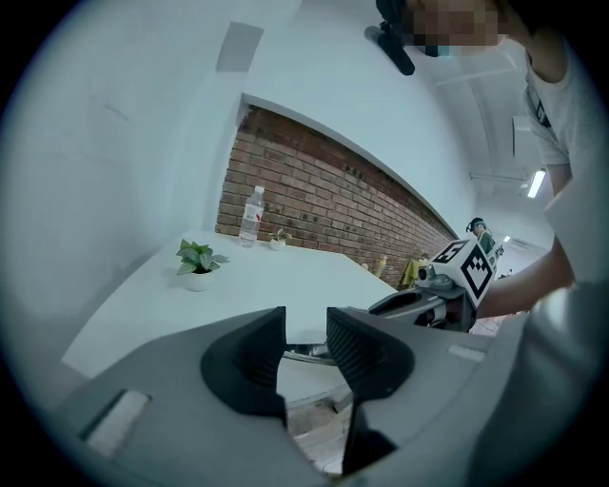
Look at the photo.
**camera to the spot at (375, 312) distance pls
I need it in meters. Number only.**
0.183

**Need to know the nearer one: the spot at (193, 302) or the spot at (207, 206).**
spot at (193, 302)

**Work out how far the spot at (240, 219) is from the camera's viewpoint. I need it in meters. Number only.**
0.754

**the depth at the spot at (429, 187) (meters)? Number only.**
1.171

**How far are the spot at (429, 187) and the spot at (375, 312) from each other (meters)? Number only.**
1.669

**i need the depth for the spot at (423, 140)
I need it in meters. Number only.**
0.972

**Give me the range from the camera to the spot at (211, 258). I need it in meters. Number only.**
0.236

